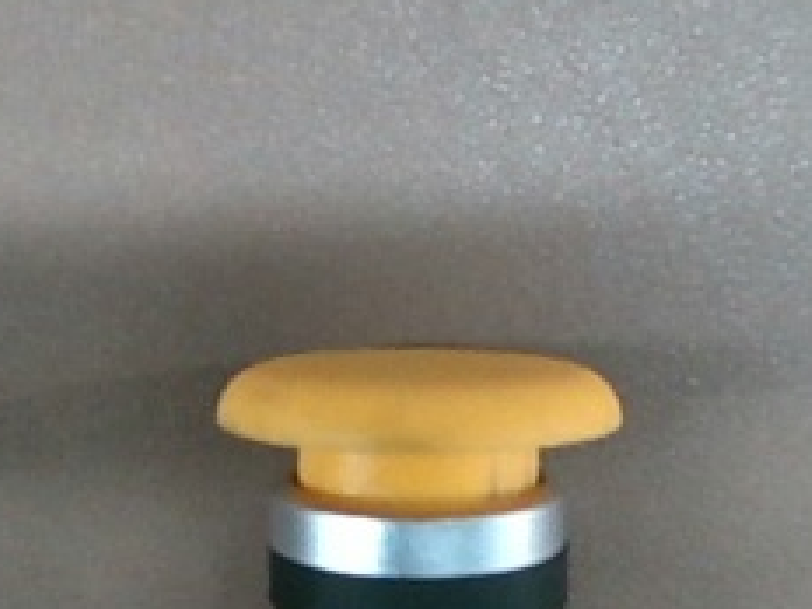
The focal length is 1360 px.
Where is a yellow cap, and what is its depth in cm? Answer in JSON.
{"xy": [390, 428], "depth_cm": 13.0}
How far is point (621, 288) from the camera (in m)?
0.151
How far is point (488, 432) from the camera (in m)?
0.130
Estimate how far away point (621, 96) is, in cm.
14.9
